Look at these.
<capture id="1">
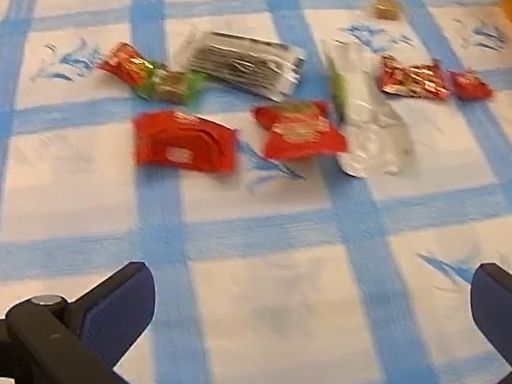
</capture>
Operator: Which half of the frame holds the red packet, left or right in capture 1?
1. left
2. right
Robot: 1
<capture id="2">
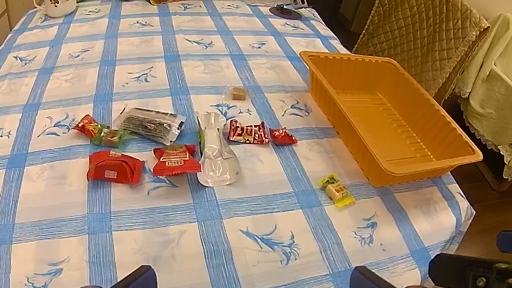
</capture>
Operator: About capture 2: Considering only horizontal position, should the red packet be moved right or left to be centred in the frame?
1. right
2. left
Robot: 1
